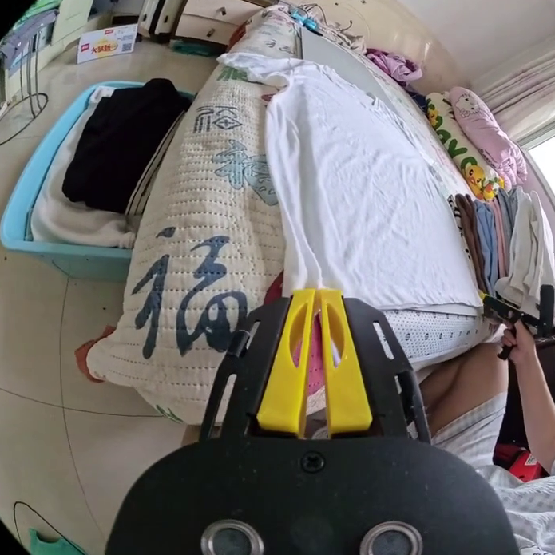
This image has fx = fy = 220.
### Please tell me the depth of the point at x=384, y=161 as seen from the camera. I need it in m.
It's roughly 0.358m from the lens.

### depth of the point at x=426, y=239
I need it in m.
Roughly 0.324m from the viewpoint.

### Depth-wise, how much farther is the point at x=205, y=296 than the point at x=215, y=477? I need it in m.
Around 0.117m, I think.

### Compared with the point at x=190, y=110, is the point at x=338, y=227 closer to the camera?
Yes

